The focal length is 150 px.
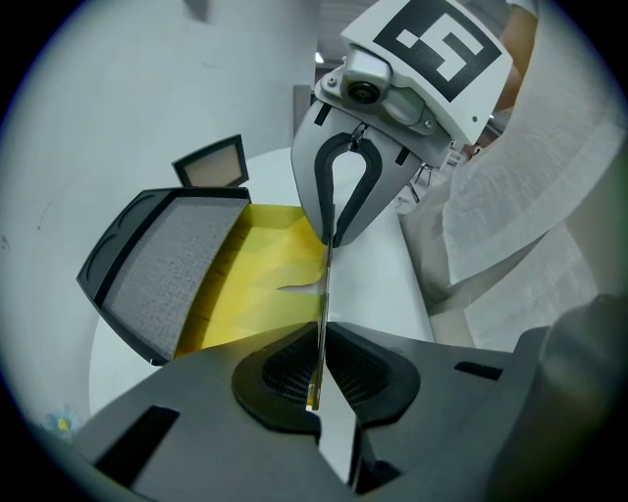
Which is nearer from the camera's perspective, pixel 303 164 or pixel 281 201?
pixel 303 164

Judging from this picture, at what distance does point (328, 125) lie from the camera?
0.294 ft

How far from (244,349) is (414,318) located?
0.669 ft

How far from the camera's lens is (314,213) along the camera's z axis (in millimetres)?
128

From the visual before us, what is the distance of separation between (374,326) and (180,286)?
8.41 inches

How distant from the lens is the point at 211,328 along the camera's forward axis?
5.34 inches

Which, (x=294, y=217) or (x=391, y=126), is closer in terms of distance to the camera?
(x=391, y=126)

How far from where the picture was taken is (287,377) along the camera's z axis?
0.063 metres

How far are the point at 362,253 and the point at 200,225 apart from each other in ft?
0.751

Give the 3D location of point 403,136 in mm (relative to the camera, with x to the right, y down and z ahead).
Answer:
(64, -84, 83)

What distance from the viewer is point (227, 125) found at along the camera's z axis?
1.243 feet

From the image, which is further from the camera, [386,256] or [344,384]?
[386,256]

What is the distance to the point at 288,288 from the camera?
17.6 centimetres

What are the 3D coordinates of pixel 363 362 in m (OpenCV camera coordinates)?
(0.024, 0.057, 0.064)

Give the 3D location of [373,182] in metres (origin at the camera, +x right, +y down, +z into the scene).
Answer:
(0.046, -0.055, 0.110)

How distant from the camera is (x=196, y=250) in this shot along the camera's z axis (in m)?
0.135

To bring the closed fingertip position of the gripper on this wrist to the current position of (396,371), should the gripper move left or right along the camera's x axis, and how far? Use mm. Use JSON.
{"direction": "right", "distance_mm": 23}

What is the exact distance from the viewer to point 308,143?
9.9 centimetres

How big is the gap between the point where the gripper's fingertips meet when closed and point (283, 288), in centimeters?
8.2

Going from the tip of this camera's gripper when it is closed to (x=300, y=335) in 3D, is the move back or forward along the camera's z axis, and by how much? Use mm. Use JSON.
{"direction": "back", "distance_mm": 24}

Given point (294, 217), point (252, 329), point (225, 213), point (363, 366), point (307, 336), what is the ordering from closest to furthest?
point (363, 366)
point (307, 336)
point (252, 329)
point (225, 213)
point (294, 217)

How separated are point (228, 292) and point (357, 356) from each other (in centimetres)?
16.2

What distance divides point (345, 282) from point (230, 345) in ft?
0.510

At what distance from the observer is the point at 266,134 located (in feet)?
2.199

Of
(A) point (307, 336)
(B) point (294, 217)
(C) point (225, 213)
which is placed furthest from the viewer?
(B) point (294, 217)

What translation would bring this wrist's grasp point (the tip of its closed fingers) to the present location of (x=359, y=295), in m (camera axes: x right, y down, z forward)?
(0.048, 0.005, 0.074)
